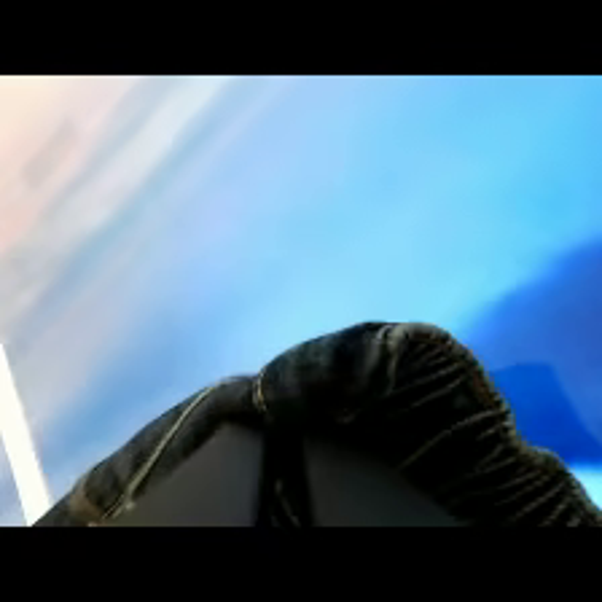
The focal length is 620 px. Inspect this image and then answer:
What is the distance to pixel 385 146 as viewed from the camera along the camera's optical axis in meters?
0.236

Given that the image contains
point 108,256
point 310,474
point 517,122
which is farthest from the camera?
point 108,256

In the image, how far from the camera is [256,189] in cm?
26.3

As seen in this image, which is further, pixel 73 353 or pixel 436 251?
pixel 73 353

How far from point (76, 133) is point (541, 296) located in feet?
0.804

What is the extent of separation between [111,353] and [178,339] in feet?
0.129

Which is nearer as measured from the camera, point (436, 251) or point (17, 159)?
point (436, 251)

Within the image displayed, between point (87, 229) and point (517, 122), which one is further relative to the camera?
point (87, 229)

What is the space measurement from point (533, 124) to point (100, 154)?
20.4cm

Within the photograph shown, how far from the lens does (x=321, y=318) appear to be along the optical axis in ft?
0.778

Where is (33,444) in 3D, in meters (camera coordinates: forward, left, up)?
(0.305, 0.113, -0.055)

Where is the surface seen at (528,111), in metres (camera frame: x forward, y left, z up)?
(0.211, -0.091, 0.076)

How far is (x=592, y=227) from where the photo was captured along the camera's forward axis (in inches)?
7.70

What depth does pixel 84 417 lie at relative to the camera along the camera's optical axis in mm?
290

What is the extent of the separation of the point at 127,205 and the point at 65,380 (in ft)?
0.297

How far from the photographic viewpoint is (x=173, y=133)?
29.2 centimetres

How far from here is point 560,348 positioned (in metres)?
0.194

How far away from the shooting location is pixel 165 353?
0.894 feet

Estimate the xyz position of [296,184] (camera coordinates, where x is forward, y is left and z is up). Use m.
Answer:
(0.253, -0.015, 0.062)

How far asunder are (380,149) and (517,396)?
0.106 m

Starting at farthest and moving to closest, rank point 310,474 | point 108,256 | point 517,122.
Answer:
point 108,256
point 517,122
point 310,474

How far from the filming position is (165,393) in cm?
26.8

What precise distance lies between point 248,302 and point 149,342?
0.054 metres
